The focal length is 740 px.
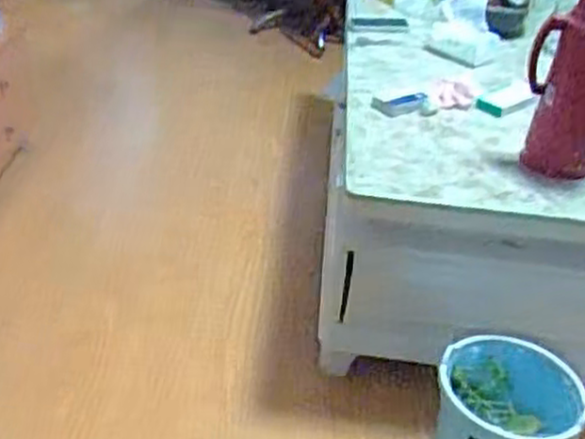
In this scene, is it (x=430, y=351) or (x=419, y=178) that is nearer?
(x=419, y=178)

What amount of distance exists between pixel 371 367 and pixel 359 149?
449 mm

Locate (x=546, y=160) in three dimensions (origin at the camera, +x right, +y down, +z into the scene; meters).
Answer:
(0.473, -0.111, 1.456)

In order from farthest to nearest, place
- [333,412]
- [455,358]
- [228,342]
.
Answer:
[228,342], [333,412], [455,358]

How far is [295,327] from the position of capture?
64.09 inches

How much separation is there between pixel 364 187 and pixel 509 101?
53.3cm

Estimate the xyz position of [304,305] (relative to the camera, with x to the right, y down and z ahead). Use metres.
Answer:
(0.025, 0.188, 1.637)

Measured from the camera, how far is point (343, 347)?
1.567 m

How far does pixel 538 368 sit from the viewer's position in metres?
1.335

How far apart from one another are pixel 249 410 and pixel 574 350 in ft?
2.138

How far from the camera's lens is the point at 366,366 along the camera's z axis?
1557 mm

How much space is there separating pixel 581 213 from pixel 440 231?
0.791 feet

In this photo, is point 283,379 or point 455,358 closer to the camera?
point 455,358

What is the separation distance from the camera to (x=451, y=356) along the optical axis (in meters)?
1.348

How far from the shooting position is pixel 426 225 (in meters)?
1.420

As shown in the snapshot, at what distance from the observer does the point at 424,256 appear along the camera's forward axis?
145.8 centimetres

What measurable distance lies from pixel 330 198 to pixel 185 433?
543 millimetres

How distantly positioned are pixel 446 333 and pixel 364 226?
29.9cm

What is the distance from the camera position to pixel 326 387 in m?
1.536

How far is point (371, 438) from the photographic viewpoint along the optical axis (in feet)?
4.778

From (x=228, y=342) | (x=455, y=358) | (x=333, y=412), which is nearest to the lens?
(x=455, y=358)

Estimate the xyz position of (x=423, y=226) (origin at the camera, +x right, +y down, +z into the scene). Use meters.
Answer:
(0.241, 0.013, 1.417)
